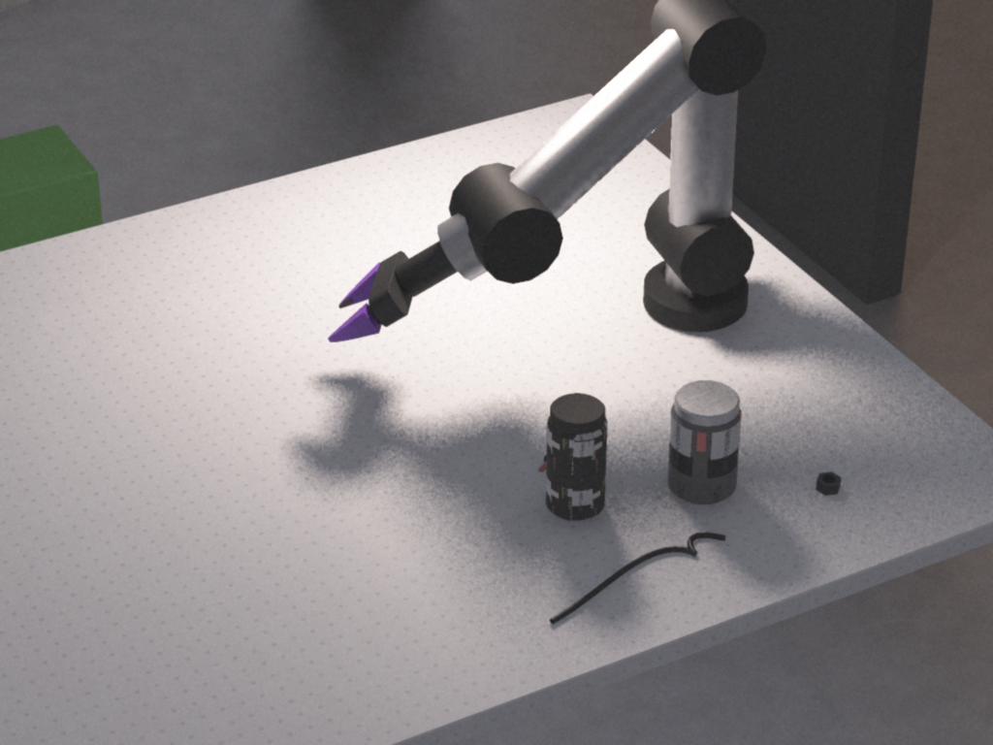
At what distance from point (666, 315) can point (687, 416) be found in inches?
14.46

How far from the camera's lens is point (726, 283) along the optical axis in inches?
127.21

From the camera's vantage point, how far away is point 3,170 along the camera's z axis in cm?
479.0

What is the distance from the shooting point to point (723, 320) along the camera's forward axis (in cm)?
324.7

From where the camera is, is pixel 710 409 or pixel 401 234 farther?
pixel 401 234

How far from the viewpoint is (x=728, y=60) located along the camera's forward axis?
3.048 meters

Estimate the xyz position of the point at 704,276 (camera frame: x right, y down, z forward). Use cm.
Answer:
(25.5, -11.7, 321.2)

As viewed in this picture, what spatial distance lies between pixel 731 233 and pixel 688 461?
38.2cm

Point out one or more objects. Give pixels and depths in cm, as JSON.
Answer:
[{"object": "nut", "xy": [828, 483], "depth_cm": 297.5}]

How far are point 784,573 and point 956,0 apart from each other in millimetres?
3427

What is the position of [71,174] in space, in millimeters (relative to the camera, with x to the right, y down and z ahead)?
(-777, -362, 4779)

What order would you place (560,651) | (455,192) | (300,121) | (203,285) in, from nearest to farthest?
(560,651)
(455,192)
(203,285)
(300,121)

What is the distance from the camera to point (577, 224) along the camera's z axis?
3.460 m

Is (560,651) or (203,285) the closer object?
(560,651)

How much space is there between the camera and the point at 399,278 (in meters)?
3.060

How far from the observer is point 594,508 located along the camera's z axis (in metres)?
2.930

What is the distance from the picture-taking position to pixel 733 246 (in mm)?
3203

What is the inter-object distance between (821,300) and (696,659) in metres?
0.994
